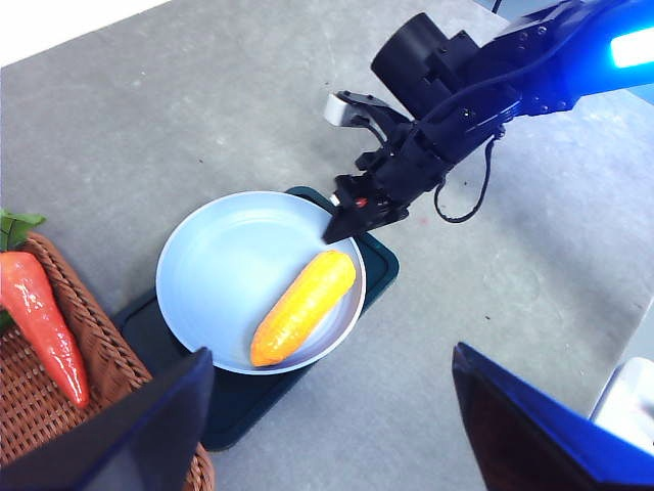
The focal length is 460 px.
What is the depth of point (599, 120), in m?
0.72
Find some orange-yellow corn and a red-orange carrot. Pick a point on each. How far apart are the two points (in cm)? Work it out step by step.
Orange-yellow corn: at (302, 307), depth ≈ 44.3 cm
Red-orange carrot: at (41, 317), depth ≈ 38.0 cm
Difference across the image ≈ 20.9 cm
Depth difference = 44.3 - 38.0 = 6.3 cm
Distance = √(difference across the image² + depth difference²) = √(20.9² + 6.3²) = 21.8 cm
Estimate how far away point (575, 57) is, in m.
0.31
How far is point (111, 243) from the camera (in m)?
0.49
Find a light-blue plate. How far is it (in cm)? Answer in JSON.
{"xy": [219, 266], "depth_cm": 49.1}
